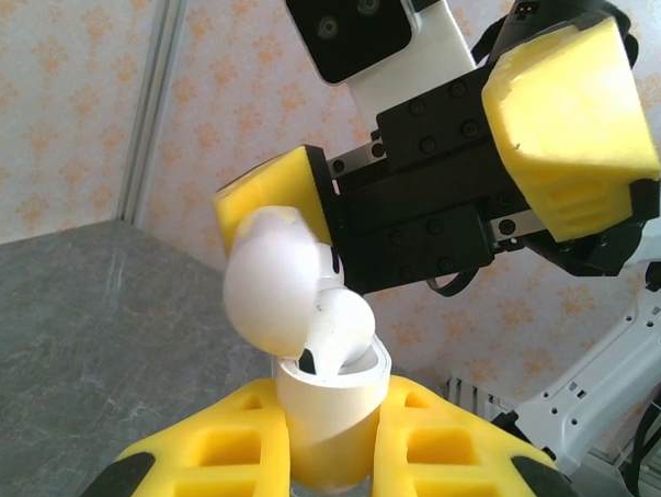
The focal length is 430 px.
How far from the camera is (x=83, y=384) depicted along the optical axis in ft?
1.553

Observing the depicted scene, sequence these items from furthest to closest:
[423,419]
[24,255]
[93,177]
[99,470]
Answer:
[93,177] > [24,255] > [99,470] > [423,419]

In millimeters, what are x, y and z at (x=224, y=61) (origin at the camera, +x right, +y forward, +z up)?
(-193, 774, 338)

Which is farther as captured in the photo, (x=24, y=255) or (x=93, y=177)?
(x=93, y=177)

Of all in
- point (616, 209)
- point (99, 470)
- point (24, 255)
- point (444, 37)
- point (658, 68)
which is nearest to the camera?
point (616, 209)

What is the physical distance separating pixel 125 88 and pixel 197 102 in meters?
0.128

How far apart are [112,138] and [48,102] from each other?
0.150 meters

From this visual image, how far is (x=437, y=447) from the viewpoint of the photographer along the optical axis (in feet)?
0.229

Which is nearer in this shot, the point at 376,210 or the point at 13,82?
the point at 376,210

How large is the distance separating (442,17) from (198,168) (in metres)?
0.750

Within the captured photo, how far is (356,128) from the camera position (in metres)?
0.730

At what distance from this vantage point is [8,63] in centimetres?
57.6

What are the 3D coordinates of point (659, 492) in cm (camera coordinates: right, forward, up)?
(51.3, 67.8, -37.9)

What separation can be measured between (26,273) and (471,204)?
665mm

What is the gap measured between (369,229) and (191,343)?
494 mm

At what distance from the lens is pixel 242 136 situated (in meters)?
0.798

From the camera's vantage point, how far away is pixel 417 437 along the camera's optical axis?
0.069 meters

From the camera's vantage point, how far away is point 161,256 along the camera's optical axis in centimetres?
79.0

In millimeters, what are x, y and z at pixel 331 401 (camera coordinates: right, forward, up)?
(0, 70, -25)

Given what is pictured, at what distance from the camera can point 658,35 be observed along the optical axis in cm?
57.4

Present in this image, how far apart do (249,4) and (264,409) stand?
810mm

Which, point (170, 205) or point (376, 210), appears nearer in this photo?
point (376, 210)

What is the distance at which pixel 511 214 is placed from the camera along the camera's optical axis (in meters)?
0.162
